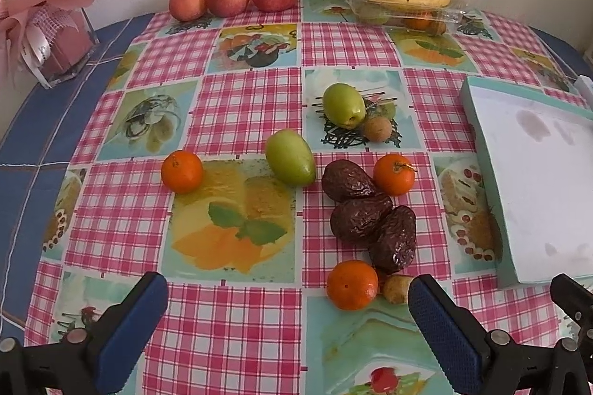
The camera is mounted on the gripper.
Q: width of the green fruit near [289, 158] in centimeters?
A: Close to 3.5 cm.
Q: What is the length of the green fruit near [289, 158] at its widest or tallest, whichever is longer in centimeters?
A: Approximately 5.0 cm.
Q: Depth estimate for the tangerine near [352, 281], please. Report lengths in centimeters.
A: 18.4 cm.
